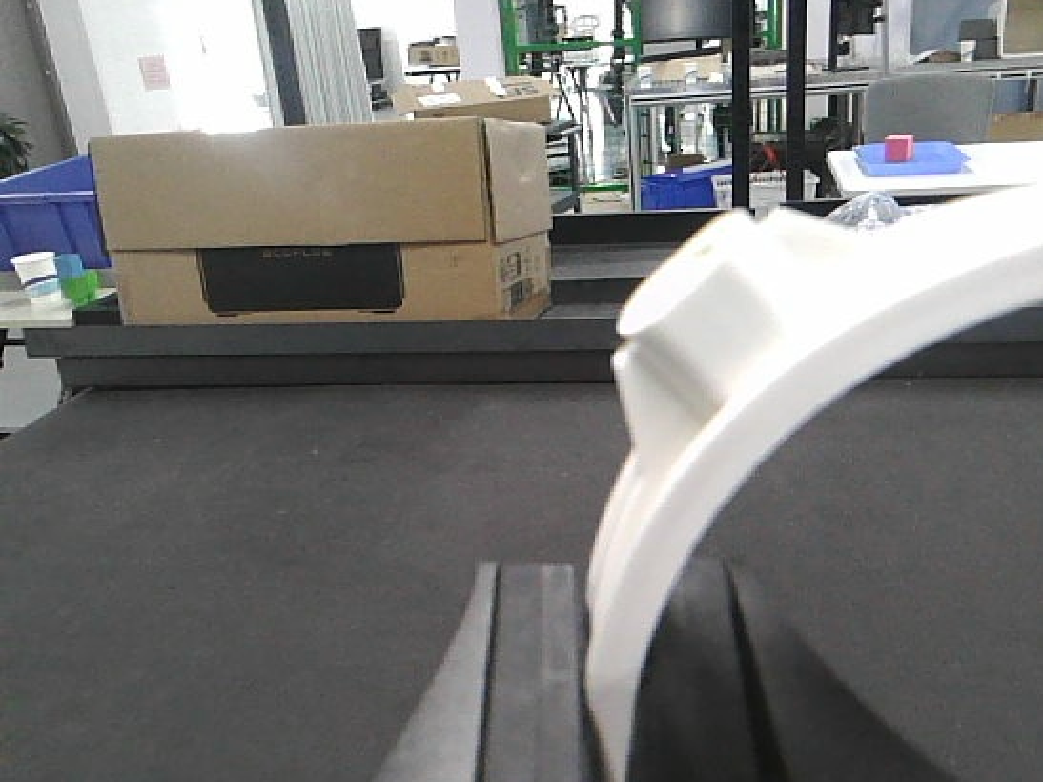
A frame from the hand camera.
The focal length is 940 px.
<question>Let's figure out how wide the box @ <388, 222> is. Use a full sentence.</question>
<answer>The true width of the box @ <388, 222> is 0.21 m.</answer>
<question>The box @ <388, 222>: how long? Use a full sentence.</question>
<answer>The estimate for the length of the box @ <388, 222> is 0.50 m.</answer>
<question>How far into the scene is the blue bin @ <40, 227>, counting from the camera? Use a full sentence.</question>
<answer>Seen from the camera, the blue bin @ <40, 227> lies at a depth of 1.68 m.</answer>
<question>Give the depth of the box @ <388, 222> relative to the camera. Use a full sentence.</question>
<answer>The range from the camera to the box @ <388, 222> is 1.02 m.</answer>
